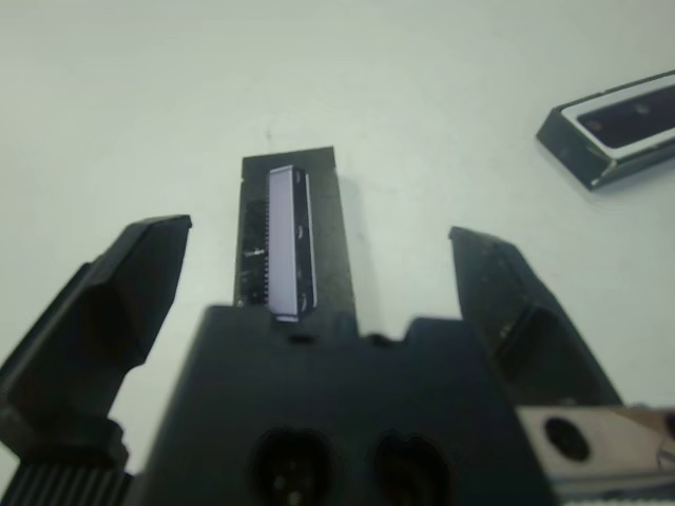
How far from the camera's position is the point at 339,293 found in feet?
0.449

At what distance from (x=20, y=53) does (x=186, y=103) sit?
0.254 meters

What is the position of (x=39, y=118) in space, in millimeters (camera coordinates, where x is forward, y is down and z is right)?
(261, -117, -239)

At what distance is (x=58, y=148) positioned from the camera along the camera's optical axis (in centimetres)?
24.0

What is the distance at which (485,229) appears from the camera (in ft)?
0.547

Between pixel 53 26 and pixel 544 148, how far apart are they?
0.509m

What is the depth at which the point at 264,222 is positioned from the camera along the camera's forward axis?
15.7cm

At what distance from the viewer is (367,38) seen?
0.861 feet

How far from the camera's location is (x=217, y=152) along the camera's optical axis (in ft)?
0.716

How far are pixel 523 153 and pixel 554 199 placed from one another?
1.42 inches

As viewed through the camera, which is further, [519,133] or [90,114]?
[90,114]

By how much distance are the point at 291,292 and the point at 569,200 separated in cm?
16.0

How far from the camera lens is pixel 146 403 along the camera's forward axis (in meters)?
0.145

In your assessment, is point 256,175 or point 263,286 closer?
point 263,286

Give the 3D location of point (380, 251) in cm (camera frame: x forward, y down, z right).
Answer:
(16.8, -0.2, 3.3)

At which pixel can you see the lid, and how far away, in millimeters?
(291, 236), 151 millimeters

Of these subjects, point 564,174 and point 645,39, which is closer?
point 564,174

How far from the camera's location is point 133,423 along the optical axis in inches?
5.56
